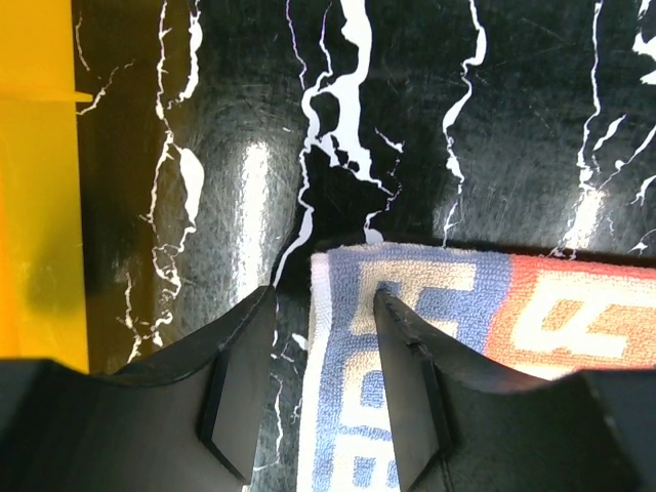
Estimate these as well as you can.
If you want to line up with the towel located at <545, 317>, is it a left or a right move?
The towel located at <545, 317>? right.
Tell me the distance between the camera and the towel located at <545, 317>. Answer in inches.
Close to 5.7 inches.
